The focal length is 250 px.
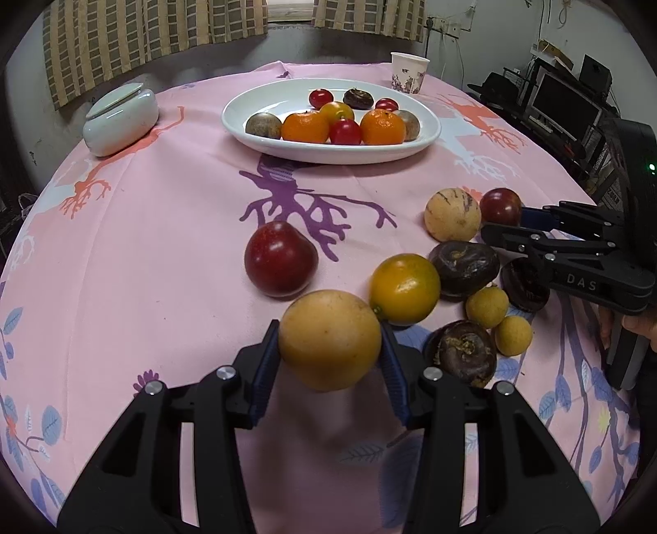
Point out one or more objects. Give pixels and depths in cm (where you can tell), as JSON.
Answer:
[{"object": "orange-yellow fruit", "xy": [405, 288], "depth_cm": 11.6}, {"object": "striped pale fruit", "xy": [452, 214], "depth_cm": 15.1}, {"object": "white plate", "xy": [329, 158], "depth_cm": 19.4}, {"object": "lidded white ceramic jar", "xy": [121, 117]}, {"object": "red plum", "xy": [280, 259], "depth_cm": 12.3}, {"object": "round yellow fruit", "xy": [329, 329], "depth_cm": 9.5}]

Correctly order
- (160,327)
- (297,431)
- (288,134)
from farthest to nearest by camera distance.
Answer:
(288,134)
(160,327)
(297,431)

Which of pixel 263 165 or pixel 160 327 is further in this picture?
pixel 263 165

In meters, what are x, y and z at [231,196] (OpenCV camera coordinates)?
(-0.075, -0.050, 0.182)

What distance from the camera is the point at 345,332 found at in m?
0.094

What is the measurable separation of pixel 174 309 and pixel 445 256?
16.8 centimetres

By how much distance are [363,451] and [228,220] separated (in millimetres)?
171

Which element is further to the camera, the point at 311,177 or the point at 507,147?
the point at 507,147

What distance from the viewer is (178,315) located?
0.131 metres

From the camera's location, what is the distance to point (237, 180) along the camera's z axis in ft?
0.607

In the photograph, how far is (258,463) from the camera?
0.089 meters

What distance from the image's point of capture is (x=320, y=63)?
2.631ft

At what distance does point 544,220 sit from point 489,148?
0.608 feet

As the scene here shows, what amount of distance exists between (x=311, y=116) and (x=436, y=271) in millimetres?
174

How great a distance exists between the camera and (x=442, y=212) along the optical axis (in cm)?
15.5

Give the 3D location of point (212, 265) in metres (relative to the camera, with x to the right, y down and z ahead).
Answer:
(-0.075, 0.003, 0.152)

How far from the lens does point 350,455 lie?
0.094 m

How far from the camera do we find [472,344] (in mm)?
110
